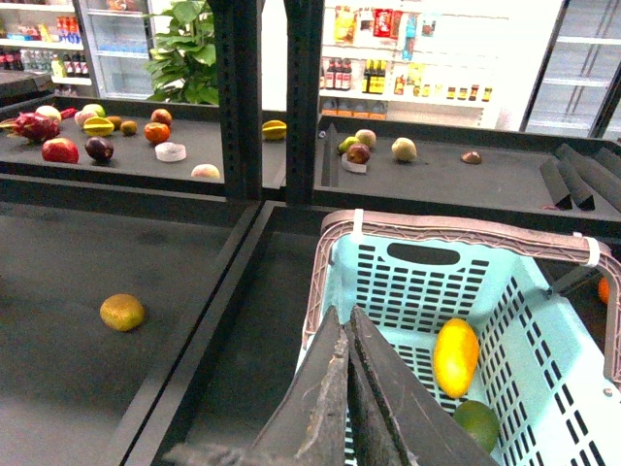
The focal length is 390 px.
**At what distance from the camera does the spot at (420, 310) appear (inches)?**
24.4 inches.

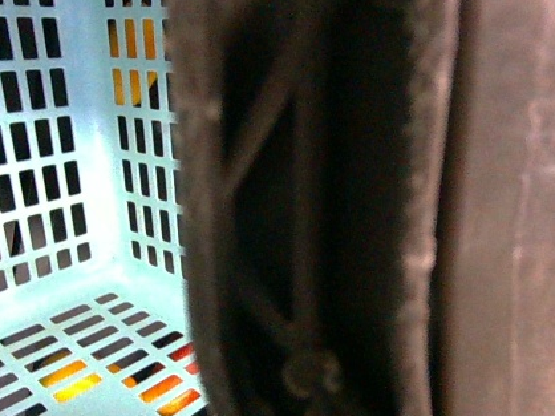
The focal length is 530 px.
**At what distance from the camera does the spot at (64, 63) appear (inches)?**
12.0 inches.

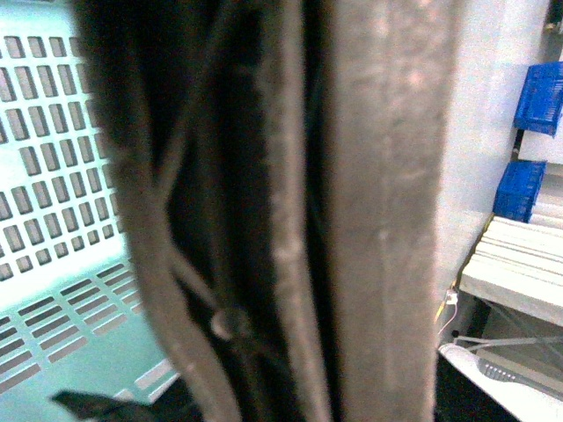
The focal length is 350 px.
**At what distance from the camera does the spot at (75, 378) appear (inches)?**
8.7 inches.

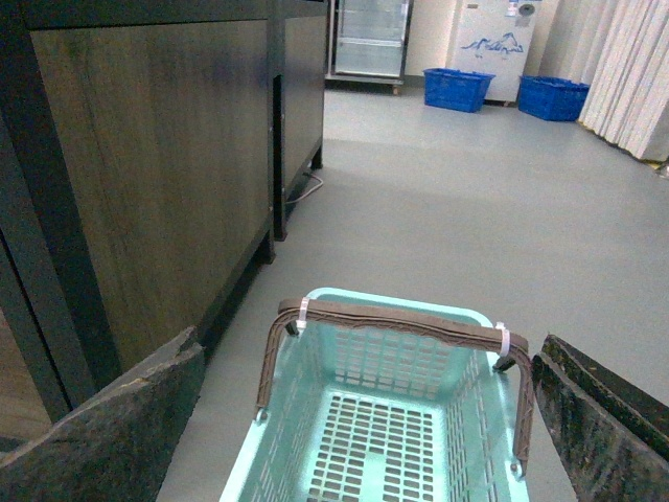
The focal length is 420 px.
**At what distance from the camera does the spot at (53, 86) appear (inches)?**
13.0 inches.

